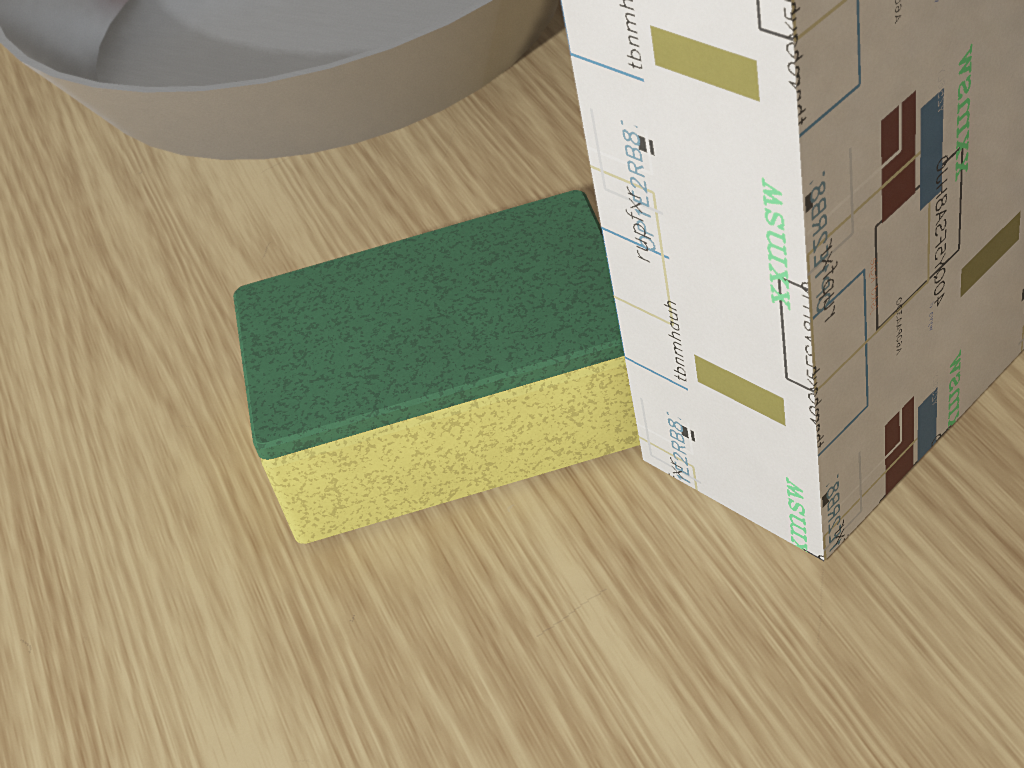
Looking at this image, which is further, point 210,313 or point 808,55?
point 210,313

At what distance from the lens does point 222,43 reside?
58.2 centimetres

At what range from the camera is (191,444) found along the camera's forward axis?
0.43 metres

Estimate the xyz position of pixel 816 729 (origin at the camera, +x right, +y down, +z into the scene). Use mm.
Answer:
(67, 75, 324)

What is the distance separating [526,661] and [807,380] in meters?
0.10

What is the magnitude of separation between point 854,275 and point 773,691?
96mm

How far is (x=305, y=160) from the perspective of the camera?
0.52 meters

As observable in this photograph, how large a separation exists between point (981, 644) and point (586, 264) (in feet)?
0.45

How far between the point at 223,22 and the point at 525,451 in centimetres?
29.1

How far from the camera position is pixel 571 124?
19.92 inches

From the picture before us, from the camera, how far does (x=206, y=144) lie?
1.700 feet

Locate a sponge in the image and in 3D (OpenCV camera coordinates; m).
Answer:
[435, 366], at (-0.019, -0.004, 0.372)

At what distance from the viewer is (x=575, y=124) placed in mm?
505

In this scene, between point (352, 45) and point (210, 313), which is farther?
point (352, 45)

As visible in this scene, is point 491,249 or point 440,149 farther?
point 440,149

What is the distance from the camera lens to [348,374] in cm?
37.5

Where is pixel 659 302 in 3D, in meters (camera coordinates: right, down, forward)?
(0.034, -0.019, 0.337)

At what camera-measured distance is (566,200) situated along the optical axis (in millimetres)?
410
